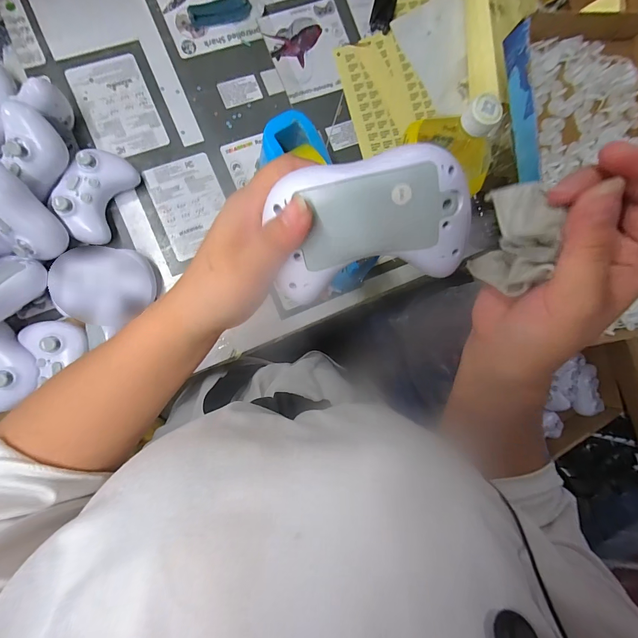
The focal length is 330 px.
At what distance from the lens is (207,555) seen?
129 mm

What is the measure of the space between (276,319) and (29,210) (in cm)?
29.5

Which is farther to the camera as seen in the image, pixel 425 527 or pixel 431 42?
pixel 431 42

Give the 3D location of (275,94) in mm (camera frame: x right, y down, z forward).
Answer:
(-62, -322, 471)

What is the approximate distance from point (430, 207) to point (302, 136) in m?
0.271

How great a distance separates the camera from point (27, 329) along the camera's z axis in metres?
0.386

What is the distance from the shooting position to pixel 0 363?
14.49 inches

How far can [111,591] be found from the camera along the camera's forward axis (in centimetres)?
11.9

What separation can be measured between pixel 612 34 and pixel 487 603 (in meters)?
0.627

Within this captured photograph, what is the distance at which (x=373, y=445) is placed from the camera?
0.183 metres

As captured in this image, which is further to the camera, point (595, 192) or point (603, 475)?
point (603, 475)

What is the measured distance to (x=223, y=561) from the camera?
129 millimetres

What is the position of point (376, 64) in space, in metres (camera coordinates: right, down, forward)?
(0.087, -0.385, 0.495)

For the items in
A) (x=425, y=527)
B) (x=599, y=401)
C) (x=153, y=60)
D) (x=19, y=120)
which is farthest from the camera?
(x=599, y=401)

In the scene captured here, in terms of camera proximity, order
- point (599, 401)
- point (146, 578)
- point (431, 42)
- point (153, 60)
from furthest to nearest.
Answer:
point (599, 401) > point (431, 42) > point (153, 60) > point (146, 578)

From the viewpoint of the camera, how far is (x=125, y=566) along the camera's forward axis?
124mm

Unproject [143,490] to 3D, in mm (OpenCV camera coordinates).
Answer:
(-79, 77, 147)

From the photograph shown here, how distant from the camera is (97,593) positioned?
0.390ft

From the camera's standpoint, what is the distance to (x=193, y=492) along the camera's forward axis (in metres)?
0.145

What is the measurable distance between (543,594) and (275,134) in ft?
1.362

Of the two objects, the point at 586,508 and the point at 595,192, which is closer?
the point at 595,192

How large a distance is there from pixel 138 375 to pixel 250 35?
518 mm
